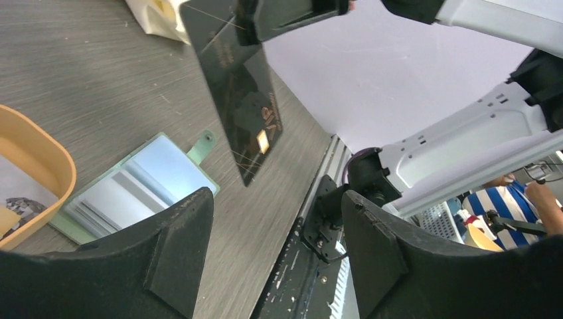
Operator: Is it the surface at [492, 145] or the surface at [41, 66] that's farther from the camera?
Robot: surface at [492, 145]
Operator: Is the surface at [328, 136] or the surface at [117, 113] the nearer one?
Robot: surface at [117, 113]
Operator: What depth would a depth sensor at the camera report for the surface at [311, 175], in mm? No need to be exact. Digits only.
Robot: 579
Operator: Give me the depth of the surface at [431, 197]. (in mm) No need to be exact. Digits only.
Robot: 740
